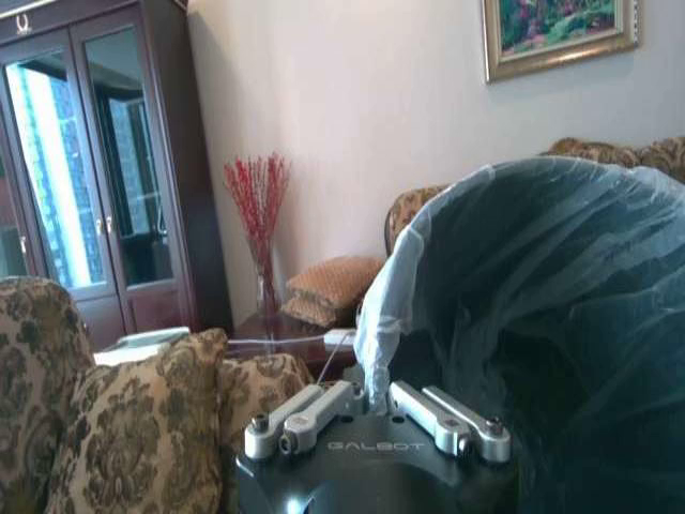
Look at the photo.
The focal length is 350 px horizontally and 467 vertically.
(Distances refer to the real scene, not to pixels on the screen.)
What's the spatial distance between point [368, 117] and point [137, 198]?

140.3 cm.

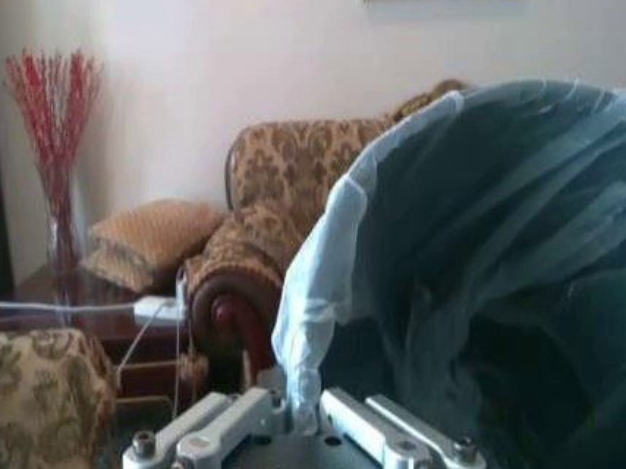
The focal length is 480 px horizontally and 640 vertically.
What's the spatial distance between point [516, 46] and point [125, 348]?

201.0 cm.

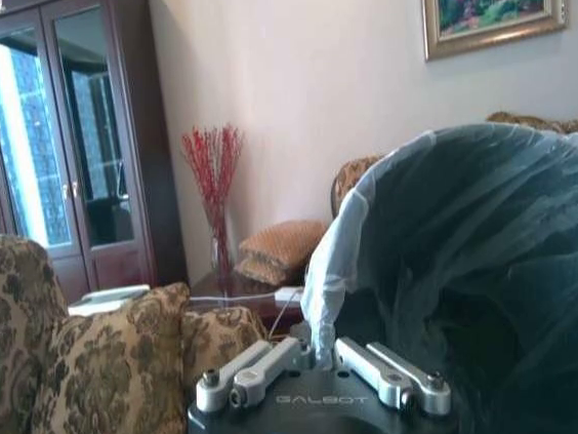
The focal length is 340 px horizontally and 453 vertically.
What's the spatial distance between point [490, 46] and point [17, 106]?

296.0 cm.

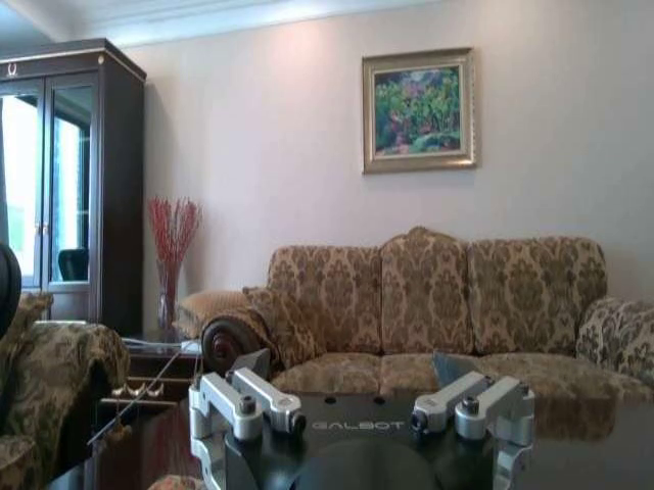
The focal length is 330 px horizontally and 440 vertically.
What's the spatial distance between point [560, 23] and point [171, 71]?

291.5 cm.

